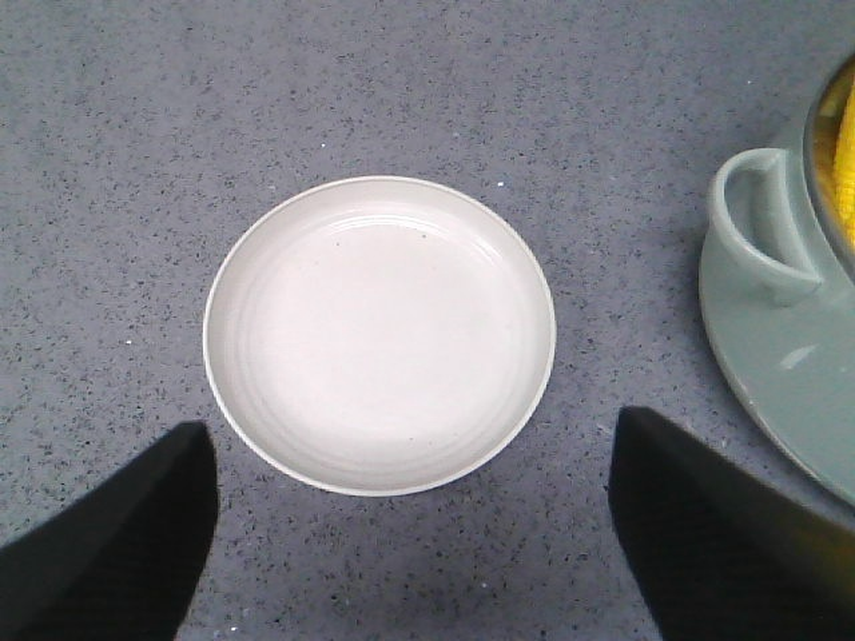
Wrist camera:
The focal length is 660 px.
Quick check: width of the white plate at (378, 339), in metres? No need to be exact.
0.19 m
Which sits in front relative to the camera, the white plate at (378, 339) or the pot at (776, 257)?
the pot
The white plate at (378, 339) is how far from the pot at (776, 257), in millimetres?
205 mm
